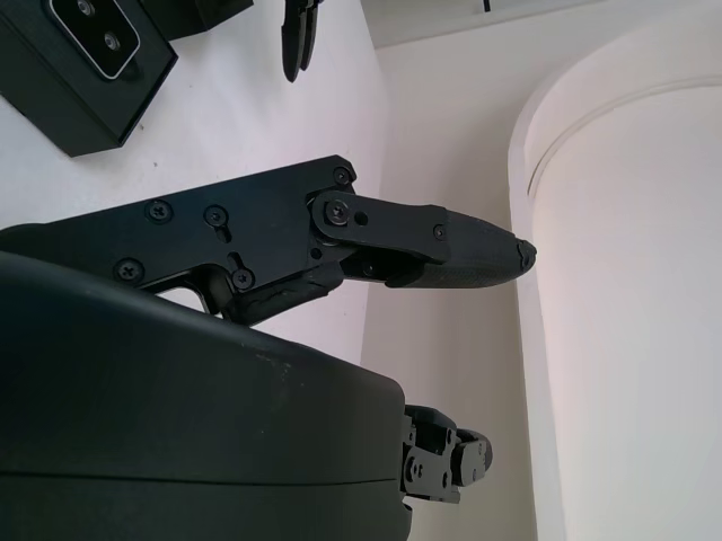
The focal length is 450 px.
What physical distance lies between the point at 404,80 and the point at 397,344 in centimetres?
81.6

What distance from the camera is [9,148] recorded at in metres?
0.213

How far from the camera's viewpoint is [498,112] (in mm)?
1179

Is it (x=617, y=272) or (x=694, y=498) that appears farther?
(x=617, y=272)

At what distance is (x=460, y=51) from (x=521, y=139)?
57.2cm

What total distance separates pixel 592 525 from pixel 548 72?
3.490 ft

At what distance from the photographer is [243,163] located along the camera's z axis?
413 mm

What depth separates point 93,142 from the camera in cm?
23.0

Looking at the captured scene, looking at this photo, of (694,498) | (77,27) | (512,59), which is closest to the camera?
(77,27)

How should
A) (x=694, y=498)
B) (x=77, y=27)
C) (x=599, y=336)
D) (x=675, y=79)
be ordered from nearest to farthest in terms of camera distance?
1. (x=77, y=27)
2. (x=694, y=498)
3. (x=599, y=336)
4. (x=675, y=79)

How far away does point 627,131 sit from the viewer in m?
1.019

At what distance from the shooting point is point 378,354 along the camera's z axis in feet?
3.057

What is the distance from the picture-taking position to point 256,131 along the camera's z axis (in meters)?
0.438

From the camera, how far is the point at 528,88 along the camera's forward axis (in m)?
1.180

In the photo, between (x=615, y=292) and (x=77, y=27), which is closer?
(x=77, y=27)

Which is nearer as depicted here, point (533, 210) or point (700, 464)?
point (700, 464)

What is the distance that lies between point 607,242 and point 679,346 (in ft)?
0.795

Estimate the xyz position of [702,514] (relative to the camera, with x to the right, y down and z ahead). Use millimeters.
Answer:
(501, 366, 664)

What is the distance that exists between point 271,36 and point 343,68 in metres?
0.242

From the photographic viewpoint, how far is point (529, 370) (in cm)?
68.3

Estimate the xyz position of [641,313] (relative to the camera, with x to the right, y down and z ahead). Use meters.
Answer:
(0.508, 0.079, 0.825)

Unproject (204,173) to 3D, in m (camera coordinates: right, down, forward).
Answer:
(-0.134, -0.080, 0.357)

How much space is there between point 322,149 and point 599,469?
67.8cm
